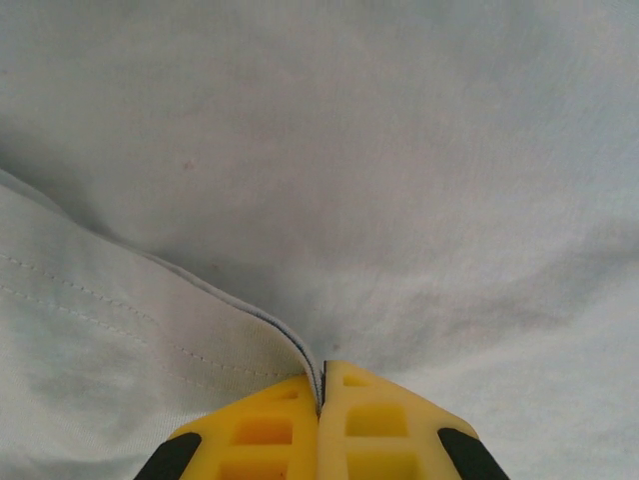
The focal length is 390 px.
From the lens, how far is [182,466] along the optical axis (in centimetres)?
5.7

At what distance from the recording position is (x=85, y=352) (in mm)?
110

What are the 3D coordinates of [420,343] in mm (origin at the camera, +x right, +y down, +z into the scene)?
(35, 34, 130)

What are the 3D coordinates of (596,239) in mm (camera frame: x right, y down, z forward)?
(91, 0, 125)

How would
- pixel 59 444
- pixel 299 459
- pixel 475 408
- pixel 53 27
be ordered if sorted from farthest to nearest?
pixel 475 408
pixel 59 444
pixel 53 27
pixel 299 459

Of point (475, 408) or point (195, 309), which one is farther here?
point (475, 408)

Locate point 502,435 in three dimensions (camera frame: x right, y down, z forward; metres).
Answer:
(0.069, 0.072, 0.144)

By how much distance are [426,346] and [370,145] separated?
6.8 centimetres

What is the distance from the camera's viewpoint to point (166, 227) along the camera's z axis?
0.368ft

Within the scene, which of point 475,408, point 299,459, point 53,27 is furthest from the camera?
point 475,408

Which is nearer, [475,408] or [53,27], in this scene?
[53,27]

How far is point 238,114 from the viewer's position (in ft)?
0.35

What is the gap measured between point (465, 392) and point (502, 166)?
0.256 feet

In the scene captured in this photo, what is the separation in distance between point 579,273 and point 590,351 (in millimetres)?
31

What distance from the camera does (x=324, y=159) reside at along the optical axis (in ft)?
0.36

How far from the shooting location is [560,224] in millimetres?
123

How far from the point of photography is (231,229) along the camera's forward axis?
0.374 ft

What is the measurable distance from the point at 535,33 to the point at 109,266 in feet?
0.43

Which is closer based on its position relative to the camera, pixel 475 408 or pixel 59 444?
pixel 59 444

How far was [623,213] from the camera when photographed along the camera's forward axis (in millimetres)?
124

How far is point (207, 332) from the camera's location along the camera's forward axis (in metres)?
0.10

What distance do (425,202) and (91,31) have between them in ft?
0.33

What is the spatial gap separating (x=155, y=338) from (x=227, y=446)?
0.06m
